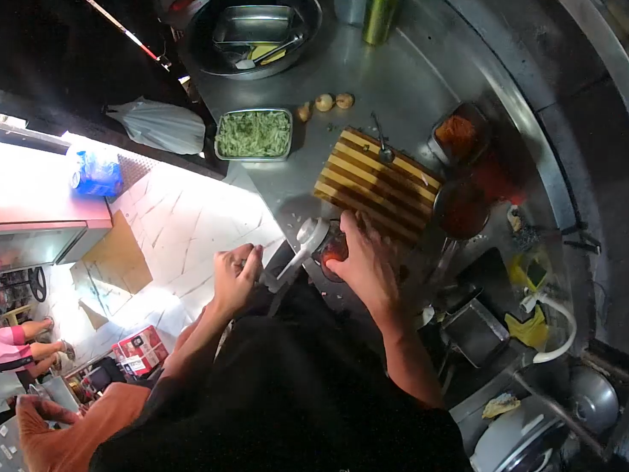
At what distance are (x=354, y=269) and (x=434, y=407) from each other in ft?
0.87

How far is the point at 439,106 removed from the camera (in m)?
0.63

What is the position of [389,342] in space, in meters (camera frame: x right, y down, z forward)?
(0.109, 0.152, 0.345)

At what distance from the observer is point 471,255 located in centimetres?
66.6

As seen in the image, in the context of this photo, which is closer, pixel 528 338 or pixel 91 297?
pixel 528 338

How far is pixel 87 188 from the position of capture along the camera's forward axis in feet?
4.00

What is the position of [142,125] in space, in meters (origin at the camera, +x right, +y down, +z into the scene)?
(-0.516, -0.335, 0.616)

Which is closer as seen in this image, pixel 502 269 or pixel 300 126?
pixel 300 126

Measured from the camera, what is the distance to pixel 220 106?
0.73 meters

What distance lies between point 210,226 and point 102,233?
36.90 inches

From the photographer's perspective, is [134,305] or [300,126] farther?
[134,305]

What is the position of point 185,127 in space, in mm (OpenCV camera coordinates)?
(-426, -363, 745)

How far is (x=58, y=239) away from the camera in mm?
1184

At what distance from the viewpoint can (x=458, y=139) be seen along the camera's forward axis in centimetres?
62.2

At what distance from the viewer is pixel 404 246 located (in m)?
0.66

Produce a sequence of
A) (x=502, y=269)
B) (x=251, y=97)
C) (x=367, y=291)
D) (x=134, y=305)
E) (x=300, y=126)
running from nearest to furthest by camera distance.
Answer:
1. (x=367, y=291)
2. (x=300, y=126)
3. (x=251, y=97)
4. (x=502, y=269)
5. (x=134, y=305)

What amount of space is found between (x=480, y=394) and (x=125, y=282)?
2312 mm

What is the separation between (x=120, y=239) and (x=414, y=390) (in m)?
2.04

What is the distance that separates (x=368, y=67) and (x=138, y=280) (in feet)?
6.33

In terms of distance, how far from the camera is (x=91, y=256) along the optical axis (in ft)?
5.24

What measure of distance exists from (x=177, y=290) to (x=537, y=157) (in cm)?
197.1

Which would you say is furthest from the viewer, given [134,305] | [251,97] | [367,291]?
[134,305]

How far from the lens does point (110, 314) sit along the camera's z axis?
5.545 ft
